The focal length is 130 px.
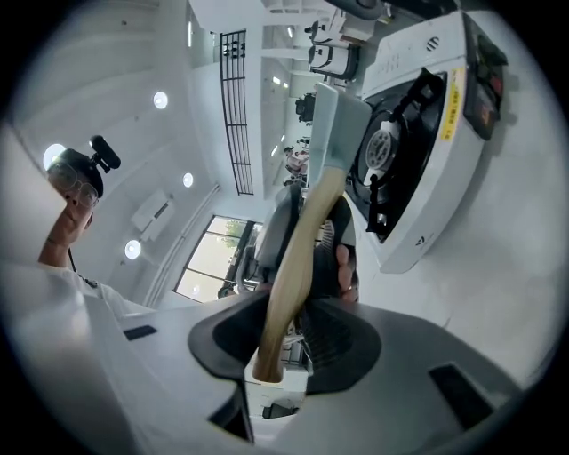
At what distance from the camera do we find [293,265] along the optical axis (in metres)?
0.088

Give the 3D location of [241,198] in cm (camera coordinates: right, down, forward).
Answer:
(-204.1, -117.3, 594.6)

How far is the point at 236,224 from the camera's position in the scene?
208.92 inches

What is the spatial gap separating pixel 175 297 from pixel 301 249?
4.997m

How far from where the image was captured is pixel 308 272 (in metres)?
0.090

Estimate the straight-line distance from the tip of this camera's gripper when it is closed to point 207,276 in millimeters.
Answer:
4786

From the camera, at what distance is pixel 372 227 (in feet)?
0.530

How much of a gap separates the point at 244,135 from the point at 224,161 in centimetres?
139.6

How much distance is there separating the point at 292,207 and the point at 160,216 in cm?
502.1

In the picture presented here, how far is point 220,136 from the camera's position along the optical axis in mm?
3919

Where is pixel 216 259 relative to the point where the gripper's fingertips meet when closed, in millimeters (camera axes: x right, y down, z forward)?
(-2391, 1194, 4158)

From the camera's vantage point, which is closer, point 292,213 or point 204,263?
point 292,213

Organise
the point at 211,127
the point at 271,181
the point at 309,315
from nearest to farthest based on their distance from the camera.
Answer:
the point at 309,315 < the point at 211,127 < the point at 271,181

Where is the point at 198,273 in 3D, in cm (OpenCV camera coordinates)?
(-288.1, 163.5, 384.4)

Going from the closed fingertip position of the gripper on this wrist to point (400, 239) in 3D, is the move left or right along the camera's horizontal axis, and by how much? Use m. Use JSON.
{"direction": "right", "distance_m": 0.139}

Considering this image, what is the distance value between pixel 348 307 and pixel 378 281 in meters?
0.237

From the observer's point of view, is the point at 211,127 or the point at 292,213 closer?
the point at 292,213

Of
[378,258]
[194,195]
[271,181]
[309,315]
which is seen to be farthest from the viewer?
[271,181]

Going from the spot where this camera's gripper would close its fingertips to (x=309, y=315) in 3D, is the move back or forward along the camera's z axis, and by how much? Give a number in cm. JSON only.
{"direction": "back", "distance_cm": 2.5}

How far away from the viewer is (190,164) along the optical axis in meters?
4.160

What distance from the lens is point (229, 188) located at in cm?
576.4

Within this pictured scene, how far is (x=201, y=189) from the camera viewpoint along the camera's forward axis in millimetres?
5055

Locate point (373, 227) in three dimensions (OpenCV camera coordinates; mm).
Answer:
(118, 5, 161)

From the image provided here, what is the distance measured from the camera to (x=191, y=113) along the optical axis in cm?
320.1

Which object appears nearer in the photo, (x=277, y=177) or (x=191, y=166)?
(x=191, y=166)

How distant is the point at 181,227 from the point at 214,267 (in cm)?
205.8
